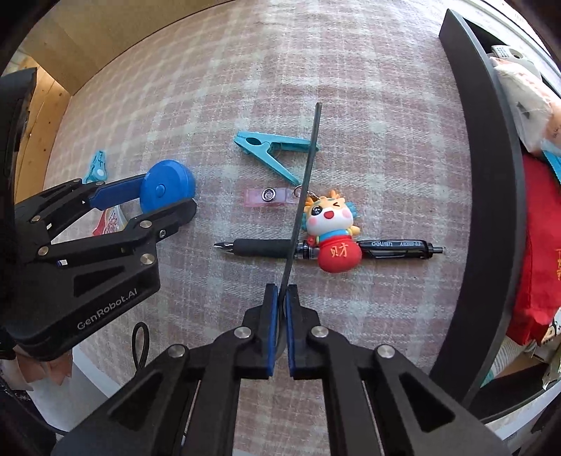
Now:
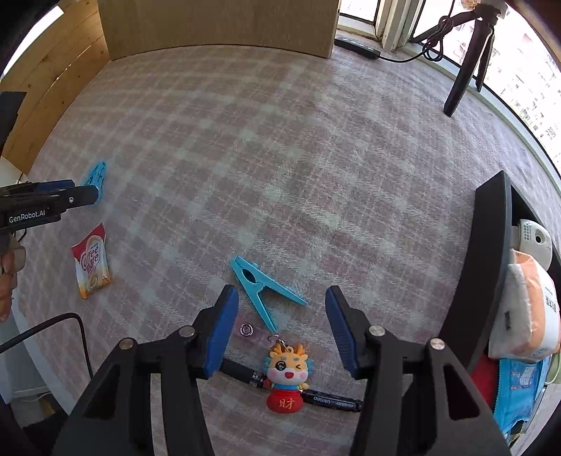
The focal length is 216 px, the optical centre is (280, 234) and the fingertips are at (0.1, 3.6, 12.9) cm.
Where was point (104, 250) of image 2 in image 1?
[121, 211]
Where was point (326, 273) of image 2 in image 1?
[327, 119]
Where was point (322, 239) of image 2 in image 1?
[310, 96]
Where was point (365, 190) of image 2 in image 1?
[332, 54]
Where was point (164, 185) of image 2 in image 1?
[158, 129]
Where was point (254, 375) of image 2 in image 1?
[295, 245]
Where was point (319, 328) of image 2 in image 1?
[344, 169]
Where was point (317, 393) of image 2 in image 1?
[375, 240]
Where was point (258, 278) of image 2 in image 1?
[263, 139]
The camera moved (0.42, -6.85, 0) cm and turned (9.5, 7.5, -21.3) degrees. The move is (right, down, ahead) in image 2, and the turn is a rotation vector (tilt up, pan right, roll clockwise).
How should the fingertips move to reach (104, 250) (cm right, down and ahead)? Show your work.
Match in image 1: (121, 211)
Lens distortion: too large to triangulate
Estimated depth ≈ 14.5 cm
Right of the camera ≈ -15.8 cm
Down from the camera ≈ 1.5 cm
Offset = (right, down, depth) − fingertips = (-15.8, 1.5, 14.5) − (0.1, 3.6, 12.9) = (-15.9, -2.1, 1.6) cm
Between the fingers? no
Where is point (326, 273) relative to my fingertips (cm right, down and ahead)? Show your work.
Match in image 1: (327, 119)
Lens distortion: too large to triangulate
Estimated depth ≈ 14.3 cm
Right of the camera = (x − centre x) × depth / focal length = (326 − 280) × 14.3 / 216 = 3.0 cm
Down from the camera = (y − centre y) × depth / focal length = (273 − 234) × 14.3 / 216 = 2.6 cm
Offset = (right, down, depth) − fingertips = (3.0, 2.6, 14.3) − (0.1, 3.6, 12.9) = (2.9, -1.0, 1.4) cm
Between the fingers? no
